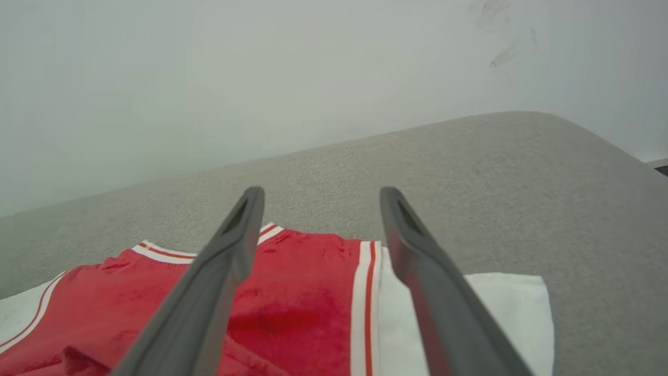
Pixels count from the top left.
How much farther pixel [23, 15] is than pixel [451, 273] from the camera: 34 centimeters.
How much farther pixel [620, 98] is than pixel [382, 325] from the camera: 37 centimeters.
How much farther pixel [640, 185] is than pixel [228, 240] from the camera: 17 centimeters.
